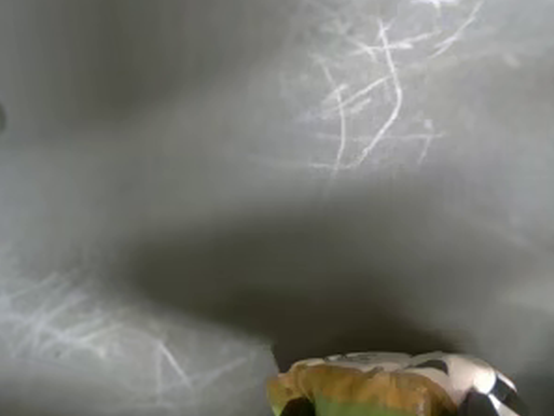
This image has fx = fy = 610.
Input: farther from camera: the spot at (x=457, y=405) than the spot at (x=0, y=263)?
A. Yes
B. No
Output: B.
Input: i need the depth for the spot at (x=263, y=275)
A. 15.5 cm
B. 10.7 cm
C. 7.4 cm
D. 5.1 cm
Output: B.
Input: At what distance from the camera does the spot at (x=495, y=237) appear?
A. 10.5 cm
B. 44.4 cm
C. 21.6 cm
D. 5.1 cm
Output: A.
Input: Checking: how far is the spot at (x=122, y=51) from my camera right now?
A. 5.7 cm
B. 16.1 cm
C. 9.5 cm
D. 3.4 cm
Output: C.
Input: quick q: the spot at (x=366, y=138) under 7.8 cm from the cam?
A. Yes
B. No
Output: B.
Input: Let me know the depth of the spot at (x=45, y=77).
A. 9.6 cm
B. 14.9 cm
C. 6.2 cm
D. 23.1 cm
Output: A.
